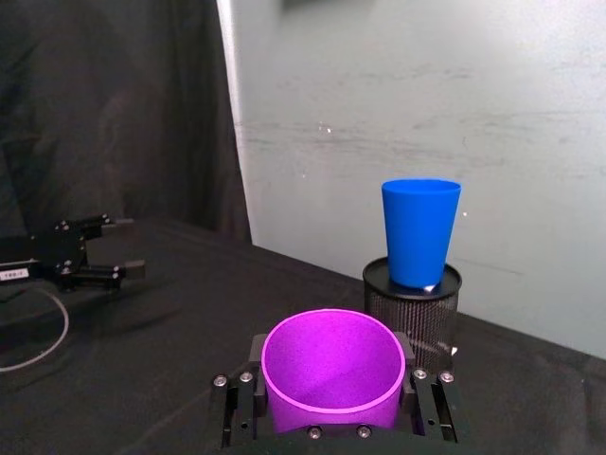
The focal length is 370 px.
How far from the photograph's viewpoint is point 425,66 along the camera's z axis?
2.160 feet

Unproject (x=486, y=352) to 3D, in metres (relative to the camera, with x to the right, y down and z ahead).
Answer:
(0.186, 0.125, 0.374)

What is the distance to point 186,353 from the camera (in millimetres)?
389

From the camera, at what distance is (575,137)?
0.54m

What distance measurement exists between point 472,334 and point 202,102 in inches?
31.89

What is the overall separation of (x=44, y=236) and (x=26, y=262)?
0.133ft

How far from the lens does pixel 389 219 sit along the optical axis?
30.2 cm

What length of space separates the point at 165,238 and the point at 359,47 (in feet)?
1.77

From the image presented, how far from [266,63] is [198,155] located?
289 mm

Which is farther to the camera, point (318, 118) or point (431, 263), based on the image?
point (318, 118)

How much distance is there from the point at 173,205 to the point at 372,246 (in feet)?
1.65

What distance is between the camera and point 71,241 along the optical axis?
0.38m

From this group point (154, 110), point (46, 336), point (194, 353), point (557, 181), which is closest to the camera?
point (194, 353)

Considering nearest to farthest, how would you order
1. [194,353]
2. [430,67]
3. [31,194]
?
[194,353], [430,67], [31,194]

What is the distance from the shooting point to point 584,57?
1.656ft

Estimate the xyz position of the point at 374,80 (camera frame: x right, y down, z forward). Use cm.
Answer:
(14.2, -29.3, 73.5)

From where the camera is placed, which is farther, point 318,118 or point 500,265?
point 318,118

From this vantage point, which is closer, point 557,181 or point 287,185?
point 557,181

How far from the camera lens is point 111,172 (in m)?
0.83

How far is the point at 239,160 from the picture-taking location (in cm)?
106.9

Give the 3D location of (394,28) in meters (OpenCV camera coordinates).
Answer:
(0.168, -0.366, 0.679)

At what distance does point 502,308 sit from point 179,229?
0.65m

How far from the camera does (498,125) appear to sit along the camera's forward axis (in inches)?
23.67
